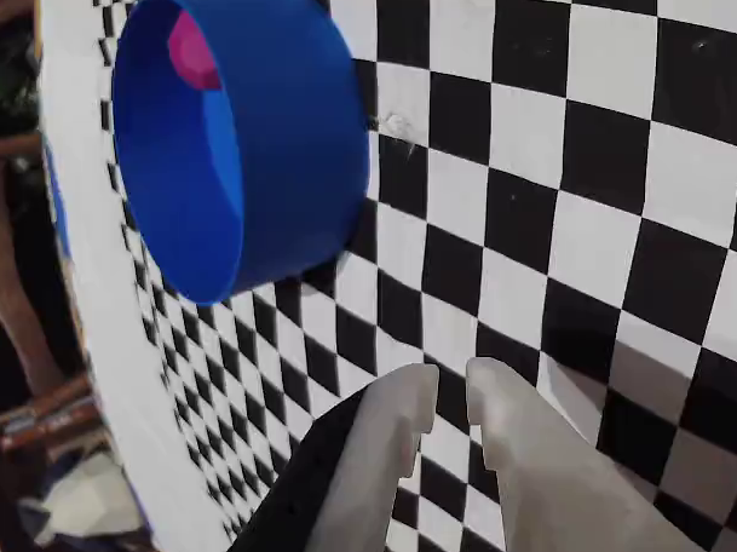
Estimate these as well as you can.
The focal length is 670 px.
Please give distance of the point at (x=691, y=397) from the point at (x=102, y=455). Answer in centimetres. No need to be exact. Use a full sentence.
The distance separating the point at (x=691, y=397) and the point at (x=102, y=455) is roughly 142 cm.

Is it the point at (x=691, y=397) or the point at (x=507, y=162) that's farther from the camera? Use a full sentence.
Depth comparison of the point at (x=691, y=397) and the point at (x=507, y=162): the farther is the point at (x=507, y=162).

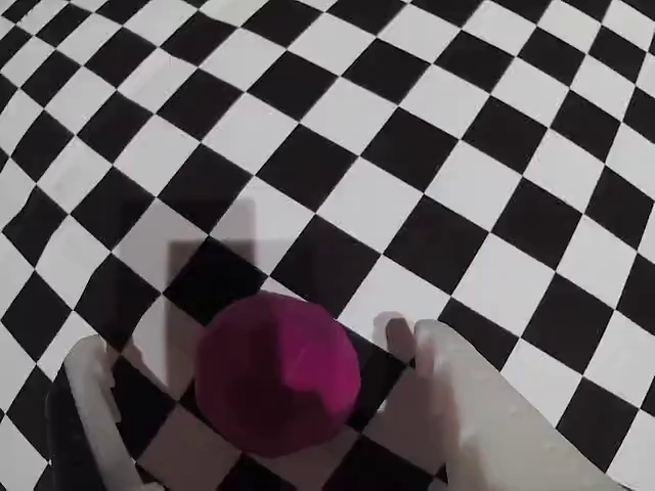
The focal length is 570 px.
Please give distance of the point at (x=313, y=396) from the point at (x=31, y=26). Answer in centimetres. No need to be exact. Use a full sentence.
The distance separating the point at (x=313, y=396) and the point at (x=31, y=26) is roughly 19 cm.

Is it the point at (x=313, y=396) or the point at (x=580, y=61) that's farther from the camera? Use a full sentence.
Depth comparison of the point at (x=313, y=396) and the point at (x=580, y=61): the farther is the point at (x=580, y=61).

